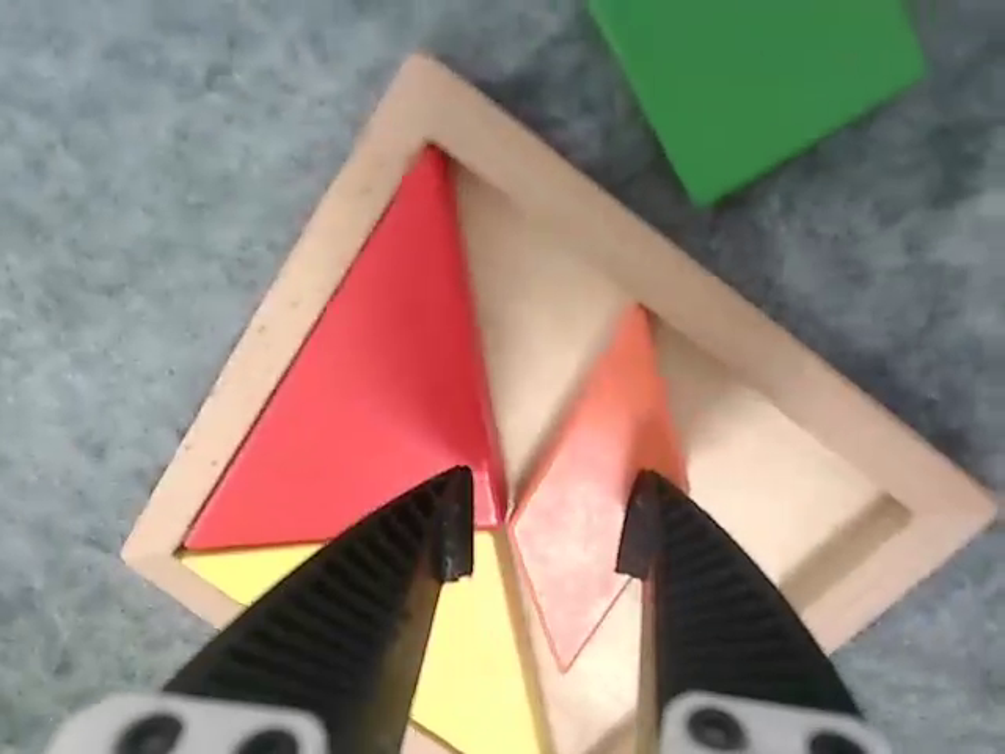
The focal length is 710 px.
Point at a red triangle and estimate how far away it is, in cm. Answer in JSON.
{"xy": [379, 407], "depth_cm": 13.4}
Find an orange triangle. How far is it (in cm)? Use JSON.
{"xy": [616, 432], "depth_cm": 12.8}
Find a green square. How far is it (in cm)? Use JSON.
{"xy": [741, 82], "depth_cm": 10.3}
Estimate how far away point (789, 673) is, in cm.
8.2
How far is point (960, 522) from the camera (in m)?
0.118
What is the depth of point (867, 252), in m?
0.115
